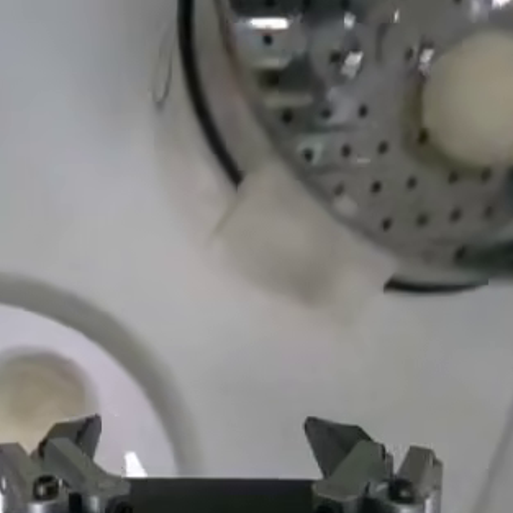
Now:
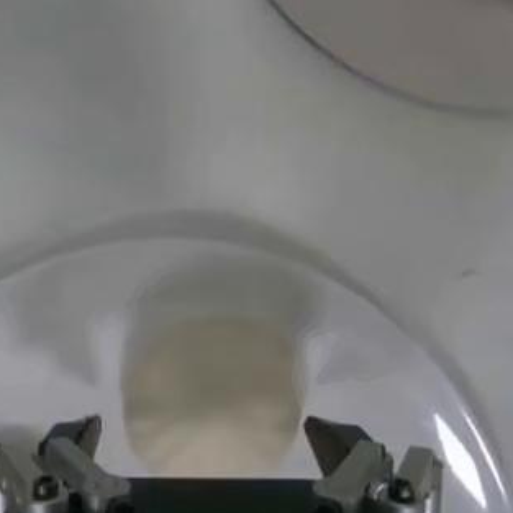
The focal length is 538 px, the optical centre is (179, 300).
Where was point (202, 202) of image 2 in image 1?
[72, 283]
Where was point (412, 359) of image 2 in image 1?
[160, 422]
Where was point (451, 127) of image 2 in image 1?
[251, 284]
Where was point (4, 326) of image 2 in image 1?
out of view
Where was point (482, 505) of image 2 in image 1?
out of view
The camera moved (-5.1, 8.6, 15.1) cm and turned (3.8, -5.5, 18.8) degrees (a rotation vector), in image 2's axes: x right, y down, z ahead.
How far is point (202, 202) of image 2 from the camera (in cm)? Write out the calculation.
Match in image 1: (72, 283)
Lens distortion: small
Corrected for the turn = (72, 283) rotated by (-3.8, 5.5, -18.8) degrees = (130, 345)
Parallax in y = 345 - 202 = 143 px
Pixels from centre = 345 - 300 = 45 px
Depth = (focal length * move down - pixels from centre * move ahead) / parallax = (538 * 8.6 - 45 * 15.1) / 143 = (4626.8 - 679.5) / 143 = 3947.3 / 143 = 27.6 cm
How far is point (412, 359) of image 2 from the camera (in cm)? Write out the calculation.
Match in image 1: (160, 422)
Lens distortion: small
Corrected for the turn = (160, 422) rotated by (-3.8, 5.5, -18.8) degrees = (258, 451)
Parallax in x = 258 - 412 = -154 px
Pixels from centre = 258 - 179 = 79 px
Depth = (focal length * move right - pixels from centre * move ahead) / parallax = (538 * (-5.1) - 79 * 15.1) / (-154) = (-2743.8 - 1192.9) / (-154) = -3936.7 / (-154) = 25.6 cm
